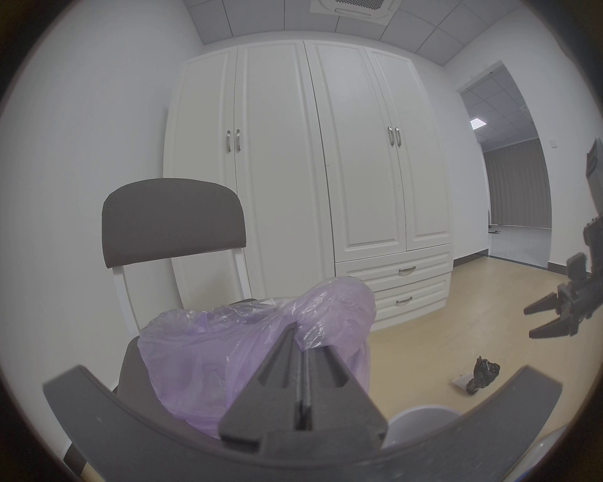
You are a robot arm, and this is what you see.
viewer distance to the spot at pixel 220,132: 626 mm.
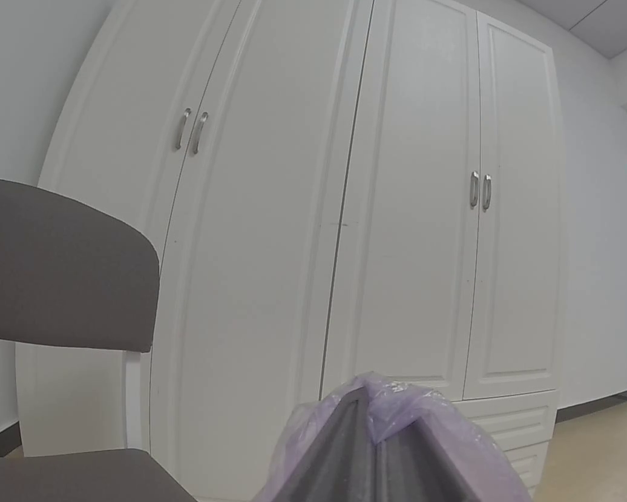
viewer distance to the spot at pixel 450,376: 763 mm.
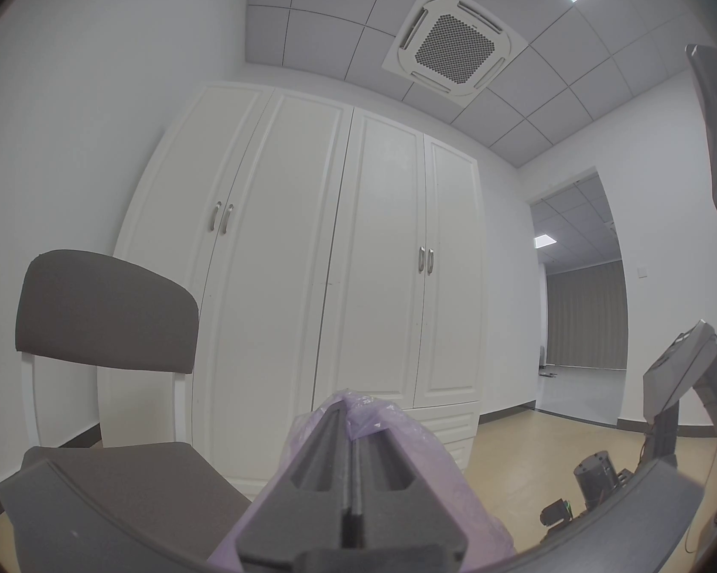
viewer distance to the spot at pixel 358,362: 753 mm.
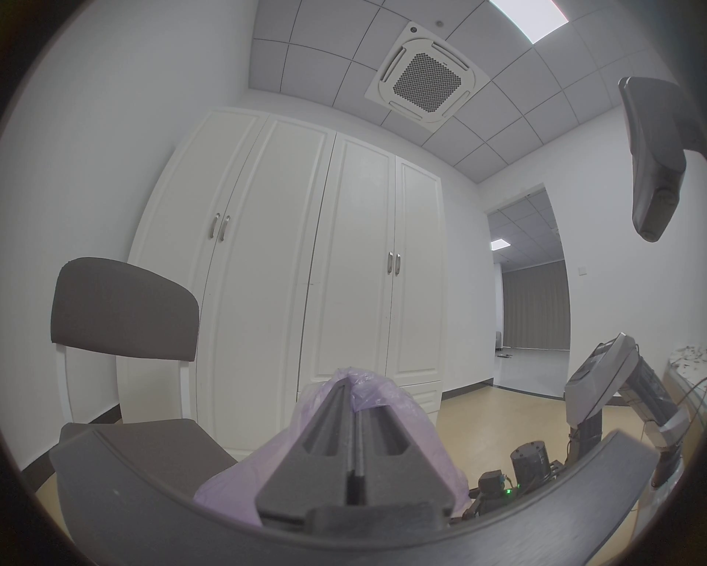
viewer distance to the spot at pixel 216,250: 640 mm.
